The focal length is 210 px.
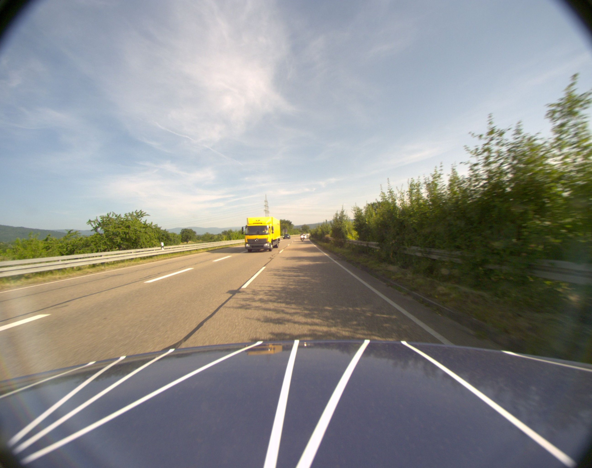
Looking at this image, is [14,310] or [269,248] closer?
[14,310]

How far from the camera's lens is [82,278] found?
9351mm

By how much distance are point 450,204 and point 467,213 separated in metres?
0.40

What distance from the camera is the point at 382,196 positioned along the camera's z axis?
7902mm

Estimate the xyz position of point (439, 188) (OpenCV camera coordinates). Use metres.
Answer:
(3.83, -1.27, 5.60)

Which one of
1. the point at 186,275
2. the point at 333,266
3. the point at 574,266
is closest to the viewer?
the point at 574,266

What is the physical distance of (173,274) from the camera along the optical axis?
9.57 m

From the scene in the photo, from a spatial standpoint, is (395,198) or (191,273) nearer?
(395,198)

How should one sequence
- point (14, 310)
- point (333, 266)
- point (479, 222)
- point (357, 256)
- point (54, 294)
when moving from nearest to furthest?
point (479, 222), point (14, 310), point (54, 294), point (333, 266), point (357, 256)

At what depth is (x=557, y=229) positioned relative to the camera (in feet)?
9.82

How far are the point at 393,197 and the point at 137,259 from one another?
49.6ft

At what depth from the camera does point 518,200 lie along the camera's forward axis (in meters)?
3.32

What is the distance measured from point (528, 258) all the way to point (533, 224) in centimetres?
53

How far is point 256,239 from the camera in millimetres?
18537

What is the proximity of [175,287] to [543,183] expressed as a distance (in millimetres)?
9297

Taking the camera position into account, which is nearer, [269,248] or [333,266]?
[333,266]

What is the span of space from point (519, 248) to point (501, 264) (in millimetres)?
499

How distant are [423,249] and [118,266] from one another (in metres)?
15.4

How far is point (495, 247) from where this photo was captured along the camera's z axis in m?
3.96

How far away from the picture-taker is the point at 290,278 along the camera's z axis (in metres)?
7.83

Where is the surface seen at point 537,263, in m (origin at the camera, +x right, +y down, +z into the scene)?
(3.61, 0.41, 3.13)

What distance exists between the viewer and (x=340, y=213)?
19076mm

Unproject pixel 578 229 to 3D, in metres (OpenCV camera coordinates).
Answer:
(3.71, -0.09, 2.74)
